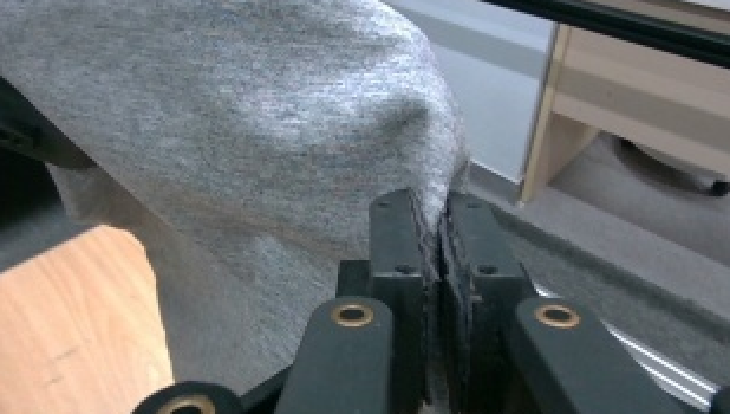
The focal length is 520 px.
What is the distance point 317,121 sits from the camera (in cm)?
11.4

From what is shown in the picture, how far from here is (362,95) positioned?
0.113 metres

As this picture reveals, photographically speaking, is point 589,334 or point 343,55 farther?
point 343,55

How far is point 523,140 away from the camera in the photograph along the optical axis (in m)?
1.439

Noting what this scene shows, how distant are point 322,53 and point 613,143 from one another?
6.299 ft

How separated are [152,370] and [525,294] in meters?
0.451

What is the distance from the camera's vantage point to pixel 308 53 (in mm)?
119

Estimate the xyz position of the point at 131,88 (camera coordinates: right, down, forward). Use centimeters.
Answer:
(-5.8, -2.9, 12.8)

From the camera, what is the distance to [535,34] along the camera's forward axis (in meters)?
1.262

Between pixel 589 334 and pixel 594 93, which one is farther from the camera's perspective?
pixel 594 93

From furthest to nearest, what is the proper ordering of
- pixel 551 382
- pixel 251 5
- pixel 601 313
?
pixel 601 313 > pixel 251 5 > pixel 551 382

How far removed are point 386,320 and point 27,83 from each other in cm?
14.0

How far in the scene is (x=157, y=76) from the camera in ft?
0.406

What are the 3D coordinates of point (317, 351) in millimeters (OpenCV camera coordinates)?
(-6, 17, 63)

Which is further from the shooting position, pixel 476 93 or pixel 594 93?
pixel 476 93

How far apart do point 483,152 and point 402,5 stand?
0.495m

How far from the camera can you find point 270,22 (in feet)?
0.390

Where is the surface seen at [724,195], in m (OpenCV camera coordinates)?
(1.129, -0.037, 1.565)

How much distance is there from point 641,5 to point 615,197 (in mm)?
669

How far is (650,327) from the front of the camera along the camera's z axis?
118.8 centimetres

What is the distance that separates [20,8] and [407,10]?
1.457 metres

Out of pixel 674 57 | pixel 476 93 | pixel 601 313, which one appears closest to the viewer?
pixel 674 57

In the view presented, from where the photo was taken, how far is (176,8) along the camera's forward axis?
0.118 metres
